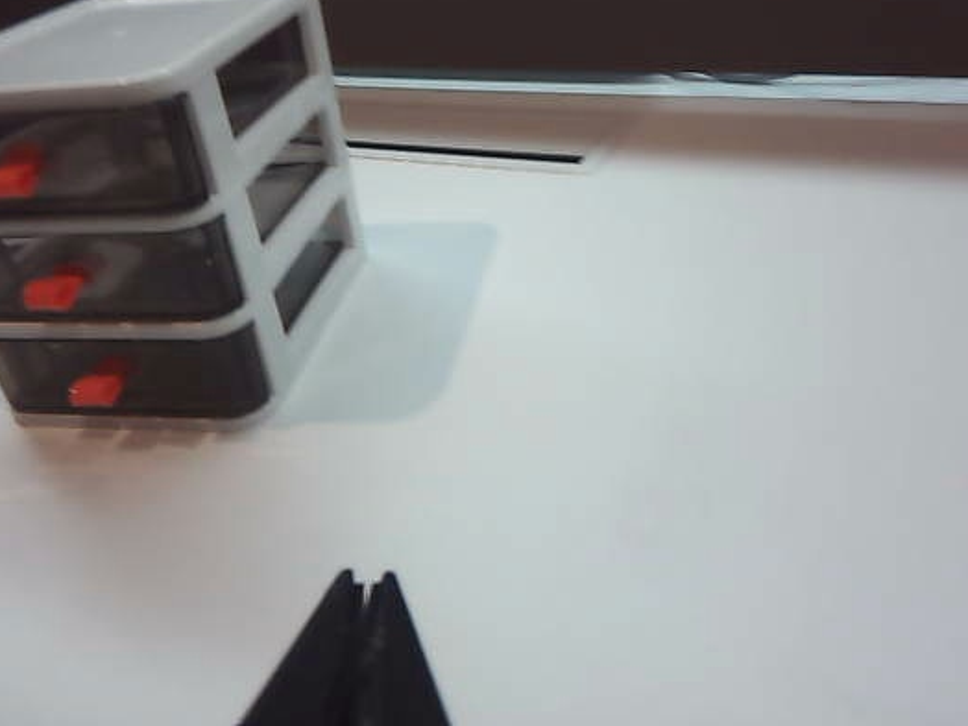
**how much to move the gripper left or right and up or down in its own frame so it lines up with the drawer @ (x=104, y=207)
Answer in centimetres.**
12.3 to the left and 5.9 down

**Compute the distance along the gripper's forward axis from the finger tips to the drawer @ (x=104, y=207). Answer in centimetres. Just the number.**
21.6

